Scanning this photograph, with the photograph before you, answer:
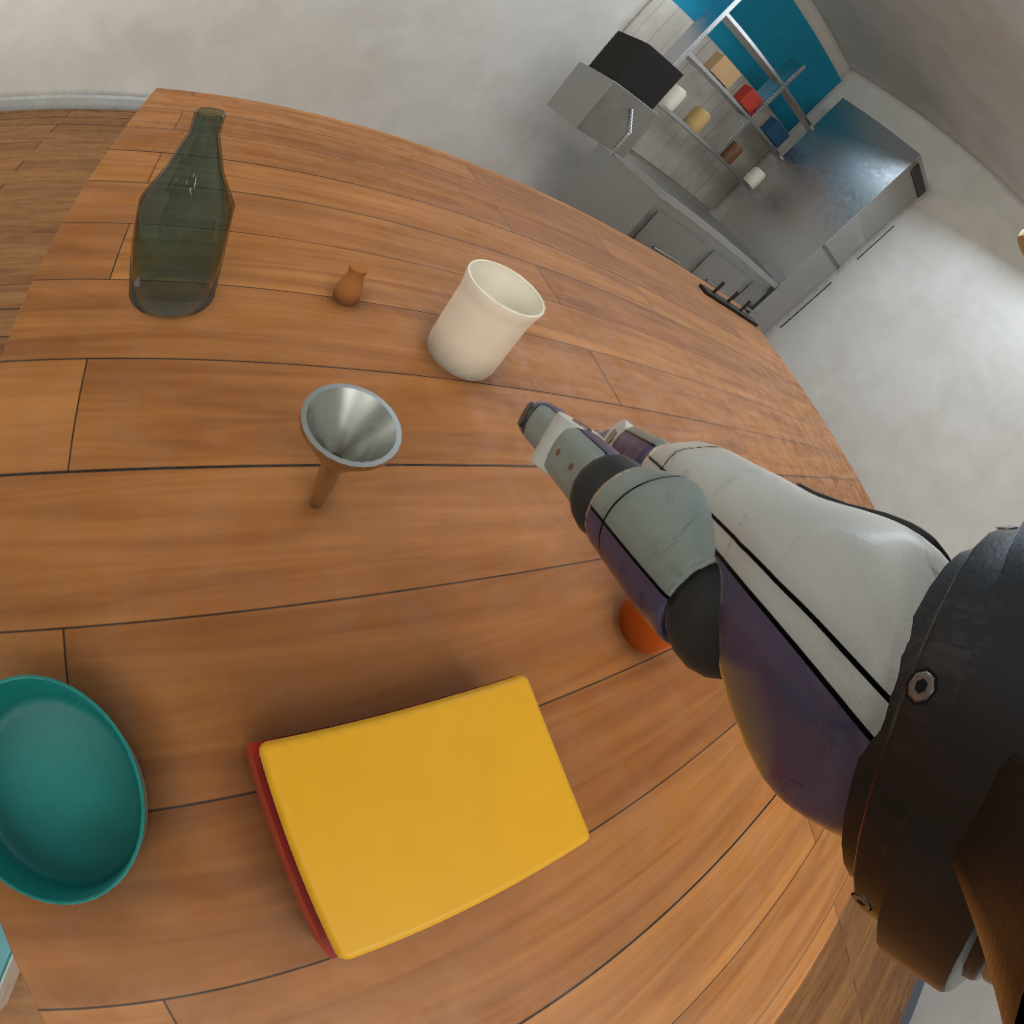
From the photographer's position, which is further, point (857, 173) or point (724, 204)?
point (724, 204)

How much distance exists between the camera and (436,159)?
3.428ft

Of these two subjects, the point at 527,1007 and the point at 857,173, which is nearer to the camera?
the point at 527,1007

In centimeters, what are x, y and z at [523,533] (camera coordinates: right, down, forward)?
(1.2, 2.3, 52.5)

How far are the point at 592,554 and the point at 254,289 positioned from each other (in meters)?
0.512

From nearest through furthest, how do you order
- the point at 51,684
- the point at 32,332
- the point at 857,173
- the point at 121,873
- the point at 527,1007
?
the point at 121,873 → the point at 51,684 → the point at 527,1007 → the point at 32,332 → the point at 857,173

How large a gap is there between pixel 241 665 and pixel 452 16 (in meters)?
3.786

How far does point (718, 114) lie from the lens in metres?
3.205

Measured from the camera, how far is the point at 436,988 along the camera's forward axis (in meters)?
0.238

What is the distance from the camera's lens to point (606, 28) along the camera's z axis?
234.4cm

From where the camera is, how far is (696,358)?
3.967 feet

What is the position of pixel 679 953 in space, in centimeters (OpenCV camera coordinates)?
(17.0, 44.8, 33.9)

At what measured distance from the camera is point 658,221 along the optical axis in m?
2.589

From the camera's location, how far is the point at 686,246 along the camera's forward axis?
2854mm

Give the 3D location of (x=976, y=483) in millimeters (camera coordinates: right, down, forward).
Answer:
(3706, -227, 2703)

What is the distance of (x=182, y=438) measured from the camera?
0.358 m

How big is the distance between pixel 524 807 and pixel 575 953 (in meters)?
0.188

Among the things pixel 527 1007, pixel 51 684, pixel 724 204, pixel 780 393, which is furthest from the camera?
pixel 724 204

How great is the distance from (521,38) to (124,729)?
4.053 metres

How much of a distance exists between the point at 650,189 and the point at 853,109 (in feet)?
8.634

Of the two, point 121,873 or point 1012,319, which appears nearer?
point 121,873

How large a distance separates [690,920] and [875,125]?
16.756ft

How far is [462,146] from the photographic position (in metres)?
3.077
